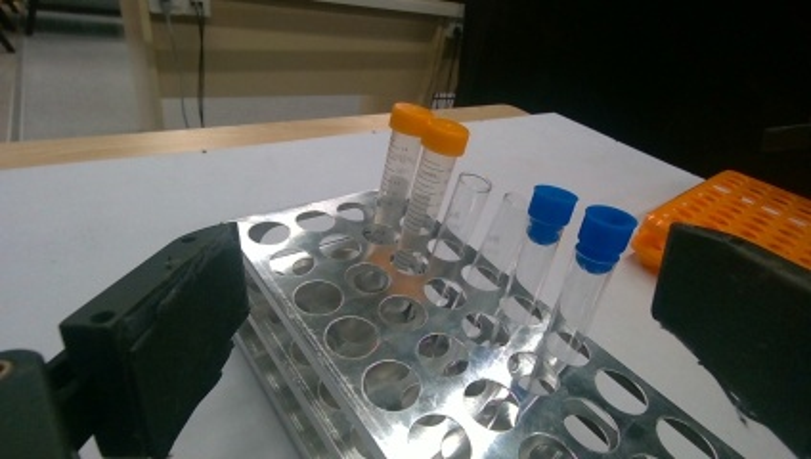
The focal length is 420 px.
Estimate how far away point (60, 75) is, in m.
2.324
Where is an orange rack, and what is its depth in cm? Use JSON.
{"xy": [733, 205], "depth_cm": 39.4}
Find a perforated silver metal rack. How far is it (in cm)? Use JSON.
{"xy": [389, 364], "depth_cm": 14.3}
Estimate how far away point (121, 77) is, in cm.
246.8
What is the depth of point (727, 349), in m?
0.078
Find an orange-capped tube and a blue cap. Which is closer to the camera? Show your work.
Orange-capped tube: at (446, 136), depth ≈ 18.5 cm
Blue cap: at (553, 203), depth ≈ 15.0 cm
Compare the depths: 15.0 < 18.5
Answer: blue cap
